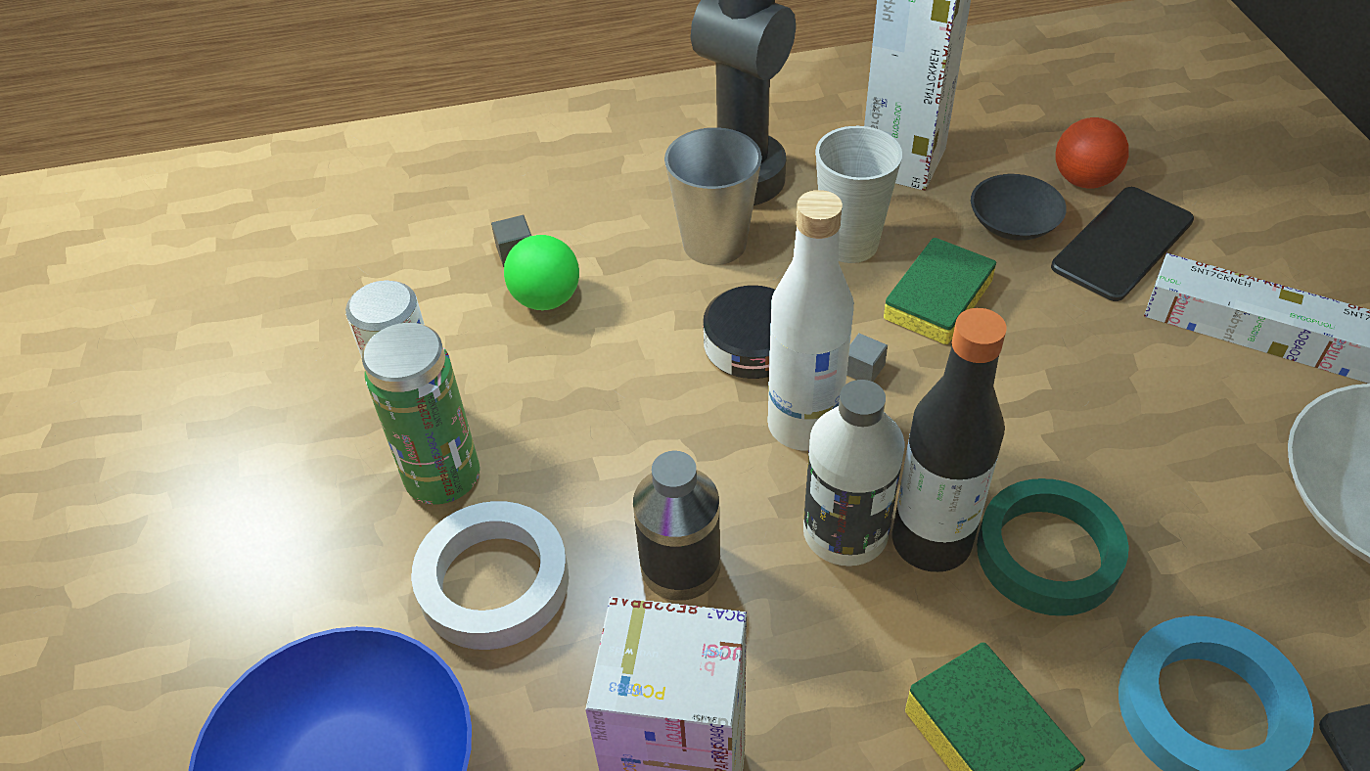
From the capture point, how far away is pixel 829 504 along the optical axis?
0.809m

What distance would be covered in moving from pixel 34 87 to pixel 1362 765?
2.748 m

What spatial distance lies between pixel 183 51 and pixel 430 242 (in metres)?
1.861

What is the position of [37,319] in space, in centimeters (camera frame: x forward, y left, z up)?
(105.8, 59.2, 6.0)

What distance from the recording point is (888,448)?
776 millimetres

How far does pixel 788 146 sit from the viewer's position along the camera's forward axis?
1.186 meters

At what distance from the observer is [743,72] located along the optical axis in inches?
40.46

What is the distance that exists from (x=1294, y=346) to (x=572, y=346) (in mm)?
607

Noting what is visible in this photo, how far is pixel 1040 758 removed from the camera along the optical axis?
720 mm

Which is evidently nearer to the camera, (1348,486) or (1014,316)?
(1348,486)

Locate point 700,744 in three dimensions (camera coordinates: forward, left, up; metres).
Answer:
(0.604, -0.008, -0.187)

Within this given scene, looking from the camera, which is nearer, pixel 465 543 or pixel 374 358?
pixel 374 358

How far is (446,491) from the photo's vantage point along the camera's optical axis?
2.923 ft

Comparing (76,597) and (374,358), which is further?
(76,597)

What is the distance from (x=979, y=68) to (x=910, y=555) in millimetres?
647

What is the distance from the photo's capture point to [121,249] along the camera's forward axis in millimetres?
1116

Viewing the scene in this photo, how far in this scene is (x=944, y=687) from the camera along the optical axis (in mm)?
754
